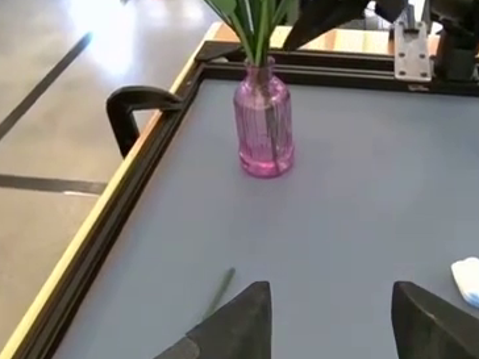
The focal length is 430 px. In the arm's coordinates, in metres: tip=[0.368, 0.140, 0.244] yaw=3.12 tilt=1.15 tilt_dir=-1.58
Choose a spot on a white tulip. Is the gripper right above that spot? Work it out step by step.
White tulip: pixel (474, 276)
Going straight down, the gripper lands: below the picture
Error right in the picture ≈ 0.141 m
Error up in the picture ≈ 0.171 m
Picture right, in the arm's axes = (cos(yaw), sin(yaw)) = (cos(3.12), sin(3.12)) = (-1.000, 0.022)
Picture up, in the arm's axes = (-sin(yaw), cos(yaw)) = (-0.022, -1.000)
Move = error right × picture right + error up × picture up = 0.141 × (-1.000, 0.022) + 0.171 × (-0.022, -1.000) = (-0.145, -0.168) m
New position = tip + move = (0.368, 0.140) + (-0.145, -0.168) = (0.223, -0.028) m
Length of the move = √((-0.145)² + (-0.168)²) = 0.222 m
Lined up (within 0.02 m)? 0.222 ≥ 0.02, so no
